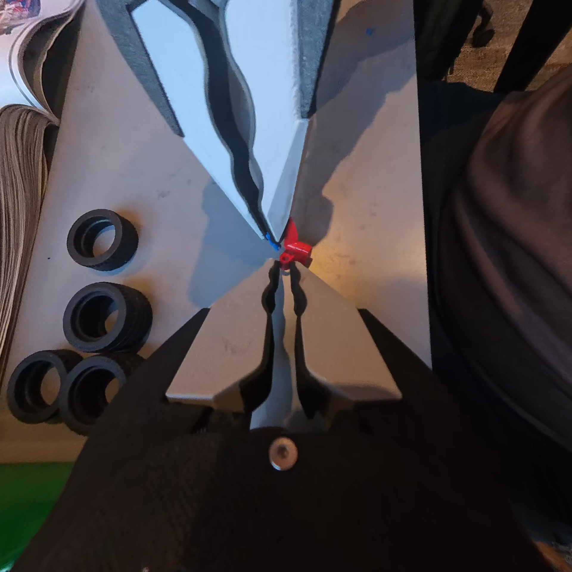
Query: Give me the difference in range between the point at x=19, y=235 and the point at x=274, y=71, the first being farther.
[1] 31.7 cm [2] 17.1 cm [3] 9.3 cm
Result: 3
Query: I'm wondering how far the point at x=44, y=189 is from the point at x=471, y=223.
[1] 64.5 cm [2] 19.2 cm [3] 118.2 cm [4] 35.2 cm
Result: 4
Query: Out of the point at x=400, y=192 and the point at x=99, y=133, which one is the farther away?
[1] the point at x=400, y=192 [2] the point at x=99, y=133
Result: 2
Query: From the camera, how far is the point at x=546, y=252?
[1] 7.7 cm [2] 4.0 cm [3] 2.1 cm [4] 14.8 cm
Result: 4
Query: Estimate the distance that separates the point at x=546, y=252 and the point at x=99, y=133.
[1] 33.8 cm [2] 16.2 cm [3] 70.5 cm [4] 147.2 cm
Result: 1
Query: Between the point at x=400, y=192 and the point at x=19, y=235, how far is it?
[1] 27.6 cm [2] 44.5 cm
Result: 1
